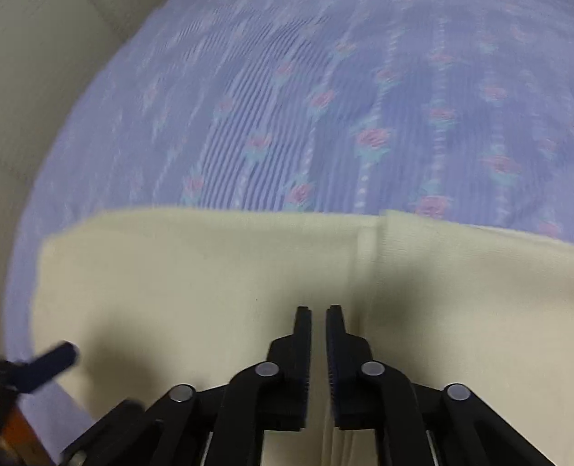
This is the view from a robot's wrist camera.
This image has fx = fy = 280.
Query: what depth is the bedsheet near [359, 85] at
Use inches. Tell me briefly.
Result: Maybe 8.6 inches.
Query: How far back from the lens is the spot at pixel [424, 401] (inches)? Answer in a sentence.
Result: The spot at pixel [424, 401] sits about 2.5 inches away.
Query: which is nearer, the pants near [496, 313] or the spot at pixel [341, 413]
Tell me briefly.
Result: The spot at pixel [341, 413], I think.
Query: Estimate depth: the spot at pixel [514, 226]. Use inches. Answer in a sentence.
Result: I'd estimate 5.6 inches.
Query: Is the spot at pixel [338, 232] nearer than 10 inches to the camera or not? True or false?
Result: true
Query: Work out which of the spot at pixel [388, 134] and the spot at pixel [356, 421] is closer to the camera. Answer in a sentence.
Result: The spot at pixel [356, 421] is the nearer one.
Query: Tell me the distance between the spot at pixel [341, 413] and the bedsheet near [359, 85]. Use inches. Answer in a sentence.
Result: It comes to 9.5 inches.
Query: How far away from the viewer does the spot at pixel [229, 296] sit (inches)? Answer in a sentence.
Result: The camera is 6.9 inches from the spot at pixel [229, 296].
